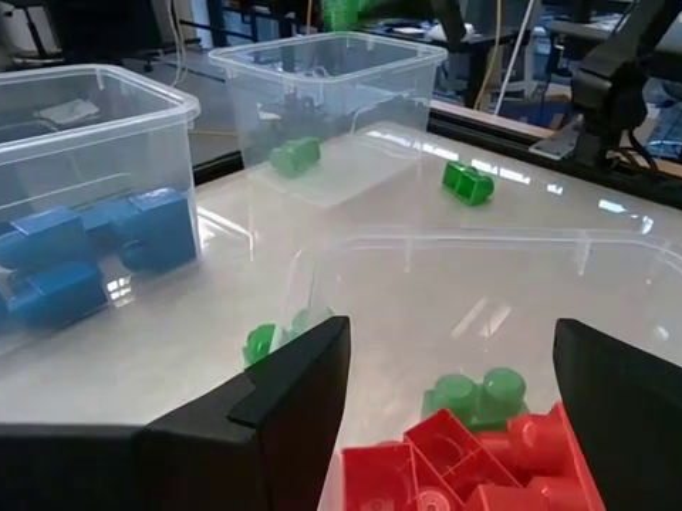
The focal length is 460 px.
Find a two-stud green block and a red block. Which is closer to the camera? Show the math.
Two-stud green block: at (469, 185), depth ~ 55.4 cm
Red block: at (378, 467), depth ~ 22.5 cm
Compare the depths: 22.5 < 55.4
Answer: red block
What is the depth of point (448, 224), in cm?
52.5
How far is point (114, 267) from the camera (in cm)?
38.4
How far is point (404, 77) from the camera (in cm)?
53.7
